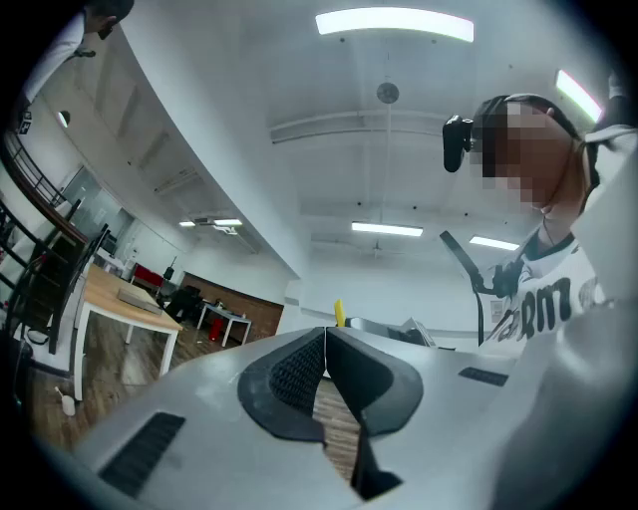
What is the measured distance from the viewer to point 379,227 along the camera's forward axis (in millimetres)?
2405

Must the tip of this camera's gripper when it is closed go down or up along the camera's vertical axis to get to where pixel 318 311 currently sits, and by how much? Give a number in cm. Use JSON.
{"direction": "down", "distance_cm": 127.5}

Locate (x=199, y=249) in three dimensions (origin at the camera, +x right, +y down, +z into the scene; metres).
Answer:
(-5.322, -0.218, 5.444)

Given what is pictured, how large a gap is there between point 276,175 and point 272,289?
2.944m

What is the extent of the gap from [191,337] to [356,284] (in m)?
3.967

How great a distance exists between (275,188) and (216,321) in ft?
10.852

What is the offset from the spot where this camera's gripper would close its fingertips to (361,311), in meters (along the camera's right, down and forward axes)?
(0.847, 1.221, 3.090)

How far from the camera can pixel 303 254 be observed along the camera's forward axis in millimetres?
3656

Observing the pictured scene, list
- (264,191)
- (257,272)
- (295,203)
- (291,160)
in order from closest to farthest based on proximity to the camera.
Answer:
(264,191), (291,160), (295,203), (257,272)

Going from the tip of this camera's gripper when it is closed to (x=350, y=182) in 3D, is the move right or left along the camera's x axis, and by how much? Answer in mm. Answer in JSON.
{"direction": "right", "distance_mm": 473}

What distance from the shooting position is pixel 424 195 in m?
2.246

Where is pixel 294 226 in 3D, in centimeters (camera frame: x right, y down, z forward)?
(-59.6, -58.6, 308.2)

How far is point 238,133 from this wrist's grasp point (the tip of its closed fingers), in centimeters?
226.9

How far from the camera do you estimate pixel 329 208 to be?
310.6cm

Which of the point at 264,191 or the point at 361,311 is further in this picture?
the point at 361,311

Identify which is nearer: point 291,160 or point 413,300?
point 291,160

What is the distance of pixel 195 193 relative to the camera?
141.02 inches

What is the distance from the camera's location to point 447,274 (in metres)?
3.092

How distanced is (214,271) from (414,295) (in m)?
6.182

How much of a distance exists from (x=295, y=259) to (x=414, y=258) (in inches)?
114.99

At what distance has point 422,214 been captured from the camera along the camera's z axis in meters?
2.563

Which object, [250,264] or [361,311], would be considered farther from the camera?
[250,264]

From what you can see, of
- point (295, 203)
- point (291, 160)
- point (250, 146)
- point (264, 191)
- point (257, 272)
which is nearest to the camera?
point (250, 146)

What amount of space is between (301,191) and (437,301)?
12.644ft

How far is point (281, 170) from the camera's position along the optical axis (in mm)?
2351

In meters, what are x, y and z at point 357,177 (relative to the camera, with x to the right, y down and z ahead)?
(0.583, -1.313, 2.374)

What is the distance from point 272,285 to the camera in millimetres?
4070
